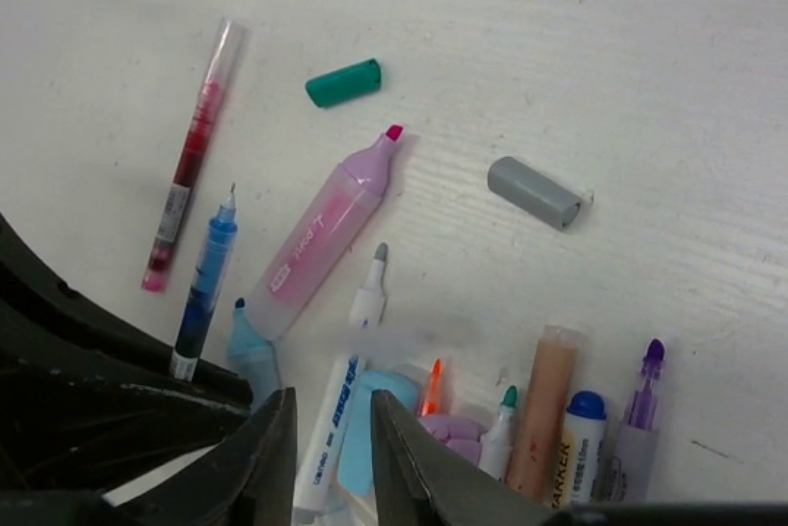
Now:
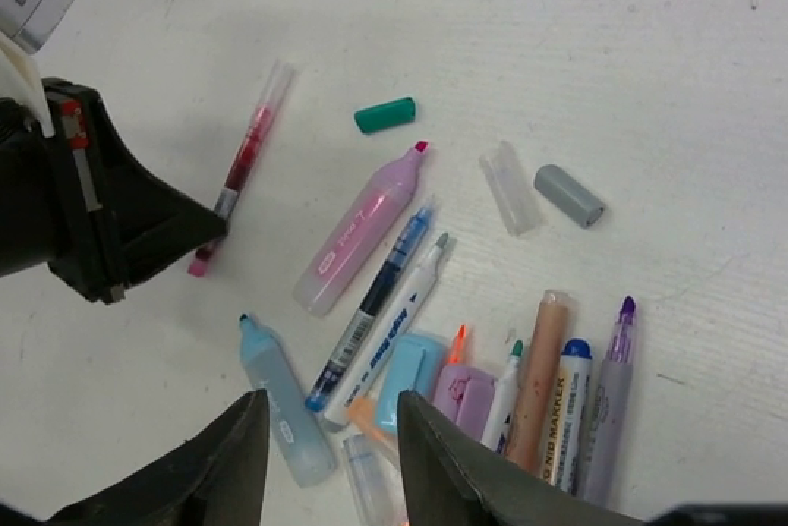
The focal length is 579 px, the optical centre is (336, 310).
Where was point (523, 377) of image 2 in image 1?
[517, 435]
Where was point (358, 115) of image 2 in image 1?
[314, 84]
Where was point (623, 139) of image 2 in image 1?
[652, 118]
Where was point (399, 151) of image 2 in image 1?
[365, 135]
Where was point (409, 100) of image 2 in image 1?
[373, 63]
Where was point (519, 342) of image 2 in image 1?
[512, 388]
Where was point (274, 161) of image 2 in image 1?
[220, 142]
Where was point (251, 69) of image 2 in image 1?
[189, 23]
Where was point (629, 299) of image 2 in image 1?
[656, 343]
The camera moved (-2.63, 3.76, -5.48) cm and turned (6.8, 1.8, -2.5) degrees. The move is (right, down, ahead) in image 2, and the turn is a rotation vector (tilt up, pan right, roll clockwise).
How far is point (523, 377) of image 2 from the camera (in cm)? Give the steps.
Same point in image 1: (517, 435)
Lens distortion: small
With the camera's turn undone = (517, 435) rotated by (-6.8, -1.8, 2.5) degrees = (496, 515)
Parallax in y = 515 - 377 = 138 px
Pixels from centre = 515 - 310 = 205 px
Depth = (focal length × move down - pixels from centre × move ahead) / parallax = (579 × 3.76 - 205 × (-5.48)) / 138 = (2177.04 - (-1123.4)) / 138 = 3300.44 / 138 = 23.9 cm
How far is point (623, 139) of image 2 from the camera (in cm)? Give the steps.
Same point in image 1: (652, 118)
Lens distortion: small
With the camera's turn undone = (652, 118) rotated by (-6.8, -1.8, 2.5) degrees = (626, 207)
Parallax in y = 207 - 139 = 68 px
Pixels from centre = 207 - 310 = -103 px
Depth = (focal length × move down - pixels from centre × move ahead) / parallax = (579 × 3.76 - (-103) × (-5.48)) / 68 = (2177.04 - 564.44) / 68 = 1612.6 / 68 = 23.7 cm
